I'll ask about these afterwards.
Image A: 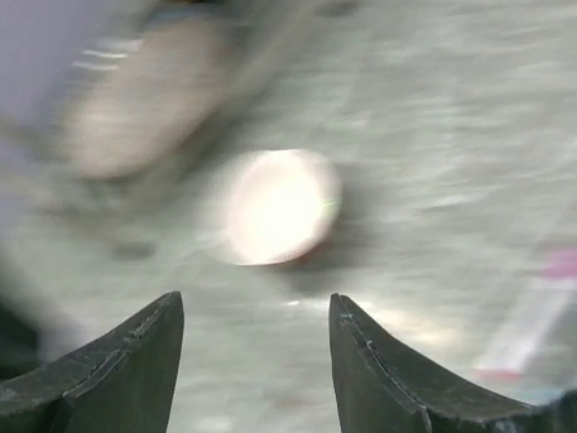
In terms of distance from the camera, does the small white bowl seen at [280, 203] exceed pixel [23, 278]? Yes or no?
No.
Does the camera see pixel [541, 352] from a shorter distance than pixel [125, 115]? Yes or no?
Yes.
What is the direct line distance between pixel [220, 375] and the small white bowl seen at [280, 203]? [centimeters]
18.0
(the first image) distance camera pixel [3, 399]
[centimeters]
7.0
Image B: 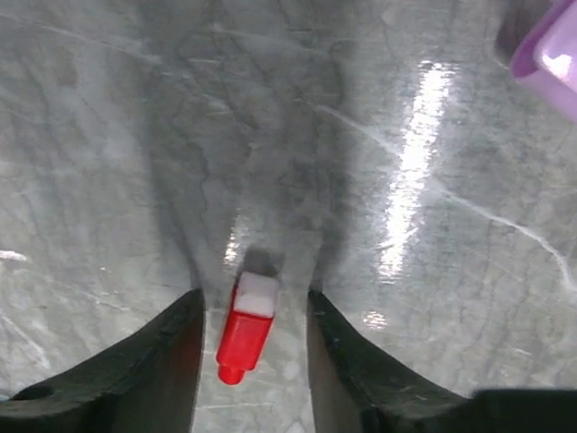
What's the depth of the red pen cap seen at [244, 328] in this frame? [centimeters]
13.9
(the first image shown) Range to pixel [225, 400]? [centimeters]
46.7
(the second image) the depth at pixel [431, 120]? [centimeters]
11.6
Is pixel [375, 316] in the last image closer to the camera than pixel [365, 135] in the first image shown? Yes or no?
Yes.
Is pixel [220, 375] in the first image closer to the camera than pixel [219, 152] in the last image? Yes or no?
No.
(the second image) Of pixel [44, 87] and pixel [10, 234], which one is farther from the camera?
pixel [10, 234]
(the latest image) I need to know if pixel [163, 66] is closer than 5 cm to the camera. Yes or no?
No.
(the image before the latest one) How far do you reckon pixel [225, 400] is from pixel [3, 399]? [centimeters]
42.4
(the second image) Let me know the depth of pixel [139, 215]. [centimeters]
13.3
